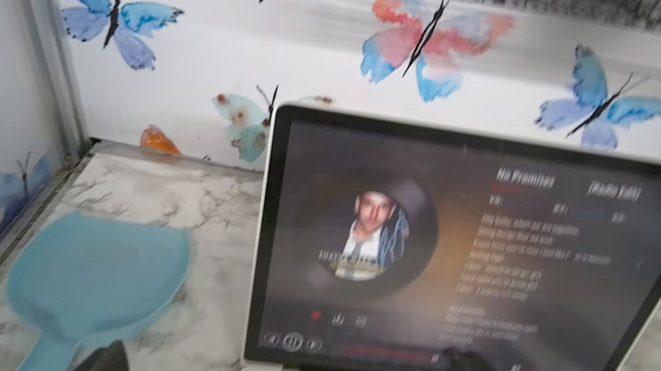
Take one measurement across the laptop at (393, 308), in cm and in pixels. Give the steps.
Real span ~ 29.4 cm
Edge pixels: (251, 290), (634, 341)
Apparent span = sqrt((634 - 251)**2 + (341 - 290)**2) = 386 px
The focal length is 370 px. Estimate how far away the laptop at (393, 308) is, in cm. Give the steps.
Distance from the camera = focal length * real span / apparent span = 370 * 29.4 / 386 = 28.2 cm
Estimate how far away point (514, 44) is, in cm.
39.5
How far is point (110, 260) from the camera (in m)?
0.34
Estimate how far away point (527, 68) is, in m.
0.41
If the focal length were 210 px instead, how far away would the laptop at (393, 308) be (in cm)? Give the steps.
Distance from the camera = focal length * real span / apparent span = 210 * 29.4 / 386 = 16.0 cm
